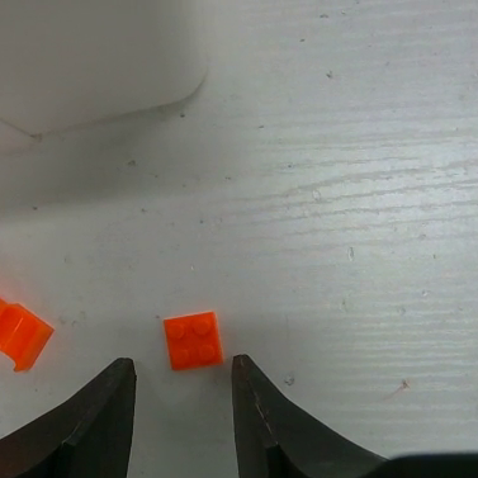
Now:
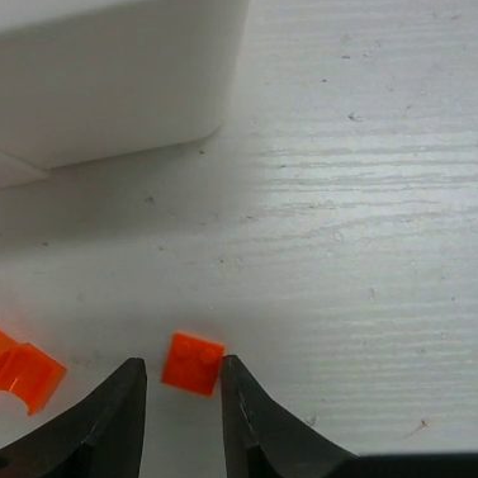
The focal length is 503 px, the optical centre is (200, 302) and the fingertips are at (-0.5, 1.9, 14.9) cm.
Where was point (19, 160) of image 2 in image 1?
[6, 124]
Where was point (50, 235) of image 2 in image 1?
[38, 199]
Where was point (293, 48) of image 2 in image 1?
[271, 10]
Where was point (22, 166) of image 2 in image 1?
[9, 131]
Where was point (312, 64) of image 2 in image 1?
[290, 24]
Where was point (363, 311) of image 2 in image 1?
[341, 269]
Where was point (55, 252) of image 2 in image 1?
[43, 216]
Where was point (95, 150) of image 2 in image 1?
[75, 112]
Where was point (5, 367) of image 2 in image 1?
out of view
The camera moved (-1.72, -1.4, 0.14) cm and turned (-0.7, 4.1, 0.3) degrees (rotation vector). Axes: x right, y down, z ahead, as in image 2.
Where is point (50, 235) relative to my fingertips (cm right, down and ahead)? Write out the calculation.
Same point in image 1: (38, 199)
Lens distortion: small
Without the rotation = (38, 199) rotated by (0.7, -4.1, -0.3) degrees = (-4, 191)
Shift in x = -4 − 50 = -54 px
Pixels from centre = -4 − 200 = -204 px
Depth = (focal length × move right − pixels from centre × move ahead) ÷ shift = (503 × (-1.72) − (-204) × 0.14) ÷ (-54) = (-865.16 − (-28.56)) ÷ (-54) = -836.6 ÷ (-54) = 15.5 cm
Right of the camera = (x − centre x) × depth ÷ focal length = (50 − 200) × 15.5 ÷ 503 = -4.6 cm
Down from the camera = (y − centre y) × depth ÷ focal length = (235 − 302) × 15.5 ÷ 503 = -2.1 cm
From the fingertips = (right, down, depth) − fingertips = (-4.6, -2.1, 15.5) − (-0.5, 1.9, 14.9) = (-4.1, -4.0, 0.6) cm
Is that point where the fingertips would close? no
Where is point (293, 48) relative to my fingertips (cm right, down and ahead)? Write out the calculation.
Same point in image 1: (271, 10)
Lens distortion: small
Without the rotation = (271, 10) rotated by (0.7, -4.1, -0.3) degrees = (233, 4)
Shift in x = 233 − 293 = -60 px
Pixels from centre = 233 − 200 = 33 px
Depth = (focal length × move right − pixels from centre × move ahead) ÷ shift = (503 × (-1.72) − 33 × 0.14) ÷ (-60) = (-865.16 − 4.62) ÷ (-60) = -869.78 ÷ (-60) = 14.5 cm
Right of the camera = (x − centre x) × depth ÷ focal length = (293 − 200) × 14.5 ÷ 503 = 2.7 cm
Down from the camera = (y − centre y) × depth ÷ focal length = (48 − 302) × 14.5 ÷ 503 = -7.3 cm
From the fingertips = (right, down, depth) − fingertips = (2.7, -7.3, 14.5) − (-0.5, 1.9, 14.9) = (3.2, -9.2, -0.4) cm
Is that point where the fingertips would close? no
